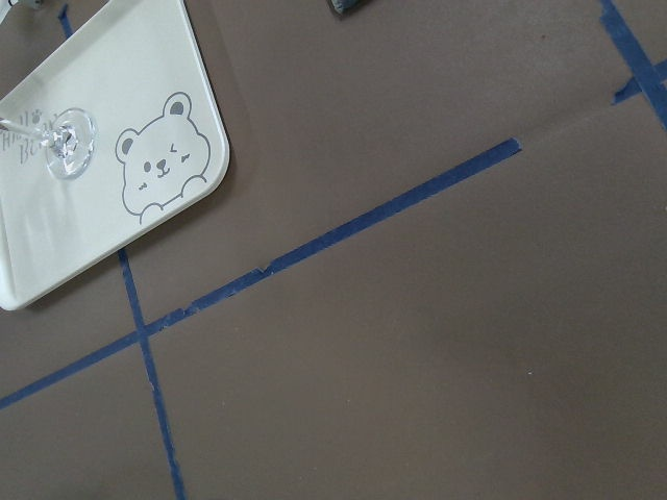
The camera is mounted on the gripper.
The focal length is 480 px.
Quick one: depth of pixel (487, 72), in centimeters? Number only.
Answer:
29.6
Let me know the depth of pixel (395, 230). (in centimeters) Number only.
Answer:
31.3
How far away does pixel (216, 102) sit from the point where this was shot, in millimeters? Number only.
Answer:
391
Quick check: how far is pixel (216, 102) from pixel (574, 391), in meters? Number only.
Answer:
0.326
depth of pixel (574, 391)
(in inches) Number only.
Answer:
10.2
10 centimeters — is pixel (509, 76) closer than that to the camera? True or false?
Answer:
false
